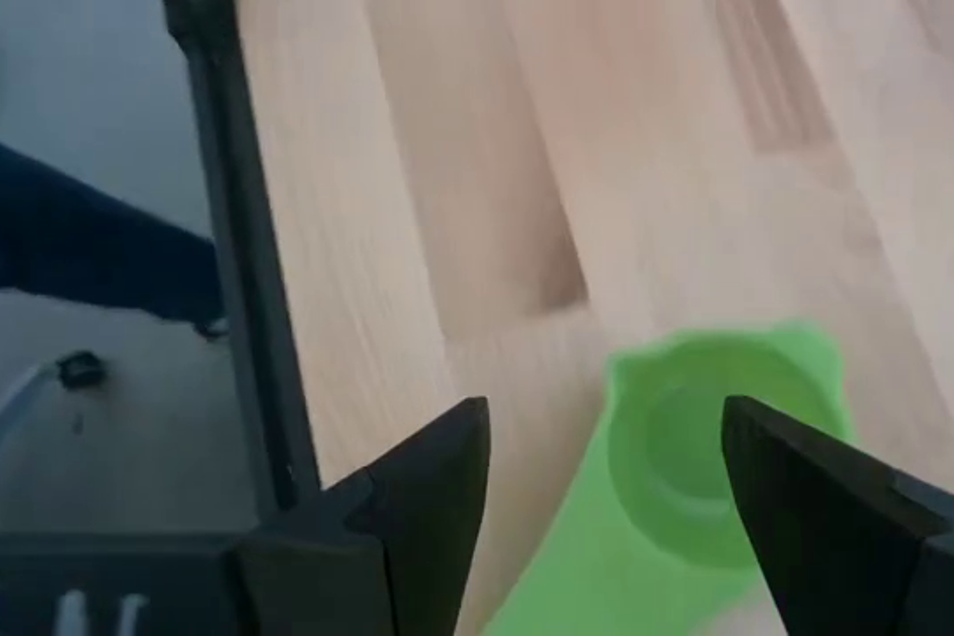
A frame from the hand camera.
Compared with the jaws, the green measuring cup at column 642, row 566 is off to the right.
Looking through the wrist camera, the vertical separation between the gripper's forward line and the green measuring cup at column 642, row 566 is 4 cm down.
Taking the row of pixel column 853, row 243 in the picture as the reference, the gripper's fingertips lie below it.
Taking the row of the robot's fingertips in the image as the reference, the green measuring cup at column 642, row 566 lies below it.
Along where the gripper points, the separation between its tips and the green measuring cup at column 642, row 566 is 1 cm.
